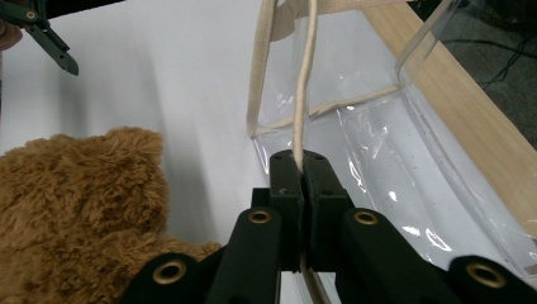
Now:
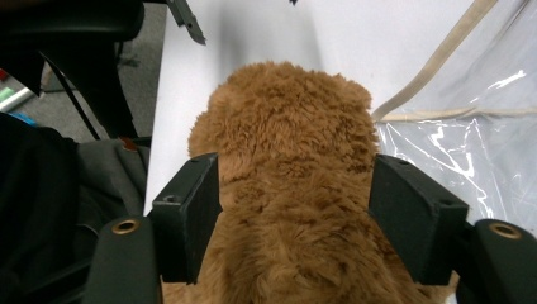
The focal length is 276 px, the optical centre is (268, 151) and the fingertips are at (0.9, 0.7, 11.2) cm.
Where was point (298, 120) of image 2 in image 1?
[31, 208]
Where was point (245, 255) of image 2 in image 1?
out of view
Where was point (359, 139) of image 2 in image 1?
[115, 200]
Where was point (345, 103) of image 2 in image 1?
[105, 166]
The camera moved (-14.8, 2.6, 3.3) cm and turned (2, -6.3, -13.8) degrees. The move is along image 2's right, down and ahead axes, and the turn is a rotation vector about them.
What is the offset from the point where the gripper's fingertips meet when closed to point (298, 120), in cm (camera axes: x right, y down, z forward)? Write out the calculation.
Same point in image 1: (31, 208)
Lens distortion: small
With the camera's turn undone = (31, 208) rotated by (-2, 6.3, 13.8) degrees = (71, 163)
Shift in x = 71 - 298 = -227 px
Pixels from centre = 71 - 268 = -197 px
Depth = (focal length · move right - pixels from centre · move ahead) / shift = (276 · (-14.8) - (-197) · 3.3) / (-227) = (-4084.8 - (-650.1)) / (-227) = -3434.7 / (-227) = 15.1 cm
Right of the camera = (x - centre x) · depth / focal length = (298 - 268) · 15.1 / 276 = 1.6 cm
Down from the camera = (y - centre y) · depth / focal length = (120 - 151) · 15.1 / 276 = -1.7 cm
From the fingertips = (right, down, depth) - fingertips = (1.6, -1.7, 15.1) - (0.9, 0.7, 11.2) = (0.7, -2.4, 3.9) cm
Would the fingertips close on that exact spot? no
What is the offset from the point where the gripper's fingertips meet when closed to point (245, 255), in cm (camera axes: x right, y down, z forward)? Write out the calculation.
Same point in image 1: out of view, so can't triangulate
Depth ≈ 12.8 cm
Right of the camera = (x - centre x) · depth / focal length = (245 - 268) · 12.8 / 276 = -1.1 cm
Down from the camera = (y - centre y) · depth / focal length = (255 - 151) · 12.8 / 276 = 4.8 cm
From the fingertips = (right, down, depth) - fingertips = (-1.1, 4.8, 12.8) - (0.9, 0.7, 11.2) = (-2.0, 4.1, 1.6) cm
Would the fingertips close on that exact spot? no
